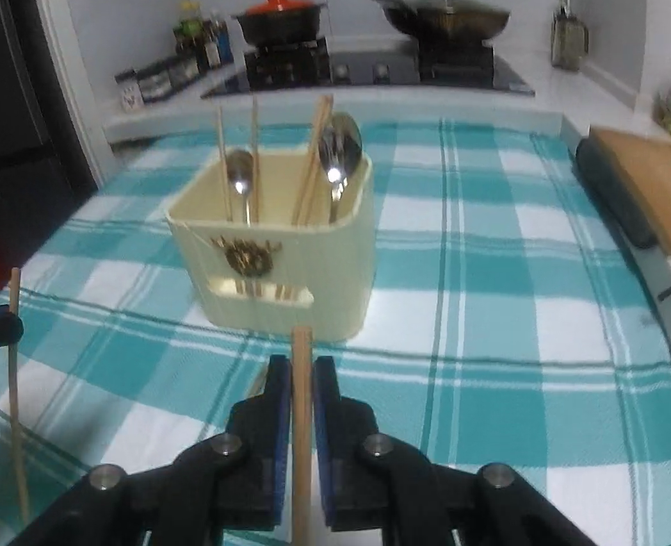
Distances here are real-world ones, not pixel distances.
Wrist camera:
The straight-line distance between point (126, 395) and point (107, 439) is 4.9 centimetres.
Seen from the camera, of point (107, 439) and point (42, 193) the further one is point (42, 193).
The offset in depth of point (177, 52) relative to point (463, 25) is 32.8 centimetres.
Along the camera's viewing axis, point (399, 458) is 7.2 centimetres out.
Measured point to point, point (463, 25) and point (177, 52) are 85.8 centimetres apart.
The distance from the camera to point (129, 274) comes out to 44.5 centimetres.
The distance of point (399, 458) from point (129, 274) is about 46.2 centimetres.
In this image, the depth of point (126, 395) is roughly 31.4 centimetres.
